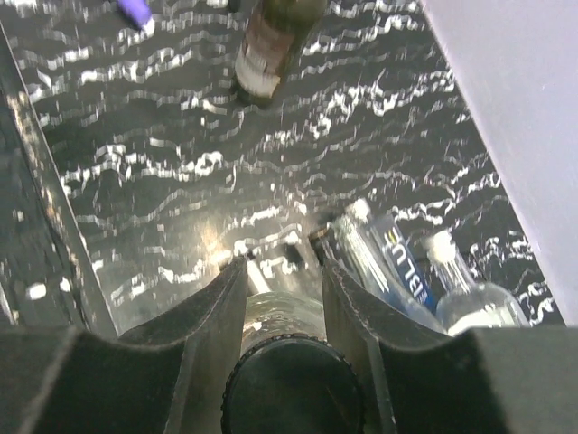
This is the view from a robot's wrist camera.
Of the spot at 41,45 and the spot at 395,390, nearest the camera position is the spot at 395,390.
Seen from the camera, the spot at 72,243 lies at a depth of 42.6 centimeters.
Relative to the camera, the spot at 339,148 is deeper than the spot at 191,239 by 10.3 centimeters.
